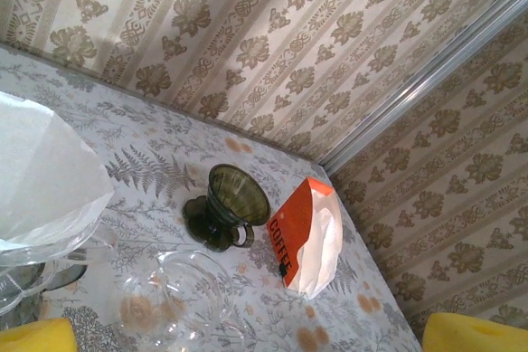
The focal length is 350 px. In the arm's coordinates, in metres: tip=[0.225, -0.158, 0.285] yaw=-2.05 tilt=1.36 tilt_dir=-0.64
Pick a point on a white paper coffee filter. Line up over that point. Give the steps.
White paper coffee filter: pixel (13, 171)
Spot straight below the gripper: below the image
Offset right in the image ≈ -0.093 m
Offset up in the image ≈ 0.135 m
Image right, in the arm's axes = (cos(yaw), sin(yaw)) = (cos(-2.05), sin(-2.05)) = (-0.461, -0.887)
Image up, in the arm's axes = (-sin(yaw), cos(yaw)) = (0.887, -0.461)
Move = offset right * image right + offset up * image up = -0.093 * (-0.461, -0.887) + 0.135 * (0.887, -0.461) = (0.163, 0.020) m
Goal = tip + move = (0.225, -0.158) + (0.163, 0.020) = (0.388, -0.138) m
Distance to move = sqrt(0.163^2 + 0.020^2) = 0.164 m
Lined up before moving (within 0.02 m)? 0.164 >= 0.02, so no
